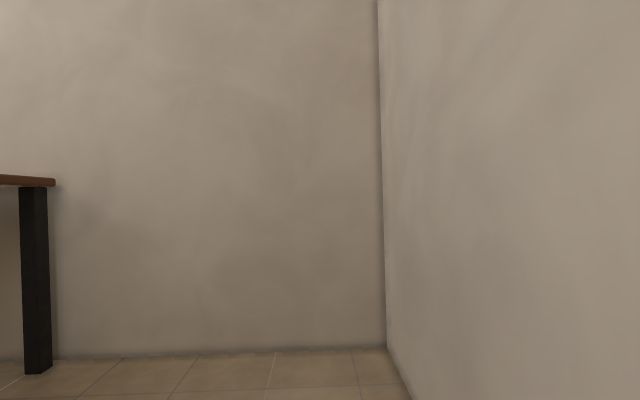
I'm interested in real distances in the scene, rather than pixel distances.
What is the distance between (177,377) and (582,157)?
1285 mm

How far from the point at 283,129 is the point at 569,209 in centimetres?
106.4

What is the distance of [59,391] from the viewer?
1052mm

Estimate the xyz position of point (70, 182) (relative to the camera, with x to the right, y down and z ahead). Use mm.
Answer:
(-990, -69, 1266)

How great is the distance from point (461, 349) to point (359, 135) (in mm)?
872

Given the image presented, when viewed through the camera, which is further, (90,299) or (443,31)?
(90,299)

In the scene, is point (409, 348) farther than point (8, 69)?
No

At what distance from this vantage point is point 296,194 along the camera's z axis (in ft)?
4.207

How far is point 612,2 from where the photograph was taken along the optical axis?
0.291 m

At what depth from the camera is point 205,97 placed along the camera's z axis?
127.4 cm

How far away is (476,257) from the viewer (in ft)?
1.806

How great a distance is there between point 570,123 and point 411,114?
56.7cm

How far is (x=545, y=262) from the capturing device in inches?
15.16

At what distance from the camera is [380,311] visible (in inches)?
50.81

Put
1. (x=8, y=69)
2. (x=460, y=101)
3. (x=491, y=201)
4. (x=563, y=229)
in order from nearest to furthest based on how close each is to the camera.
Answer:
(x=563, y=229)
(x=491, y=201)
(x=460, y=101)
(x=8, y=69)

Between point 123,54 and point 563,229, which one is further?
point 123,54

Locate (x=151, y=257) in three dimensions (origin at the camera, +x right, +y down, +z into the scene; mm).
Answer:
(-672, 229, 1273)

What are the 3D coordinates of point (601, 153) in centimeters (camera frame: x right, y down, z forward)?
(27.0, -4.5, 30.6)

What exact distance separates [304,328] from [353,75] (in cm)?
103.7

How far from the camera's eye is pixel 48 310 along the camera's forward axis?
1202mm

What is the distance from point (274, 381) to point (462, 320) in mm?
735

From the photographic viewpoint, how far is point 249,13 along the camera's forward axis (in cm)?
127.5

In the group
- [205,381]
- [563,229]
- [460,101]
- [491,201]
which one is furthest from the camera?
[205,381]
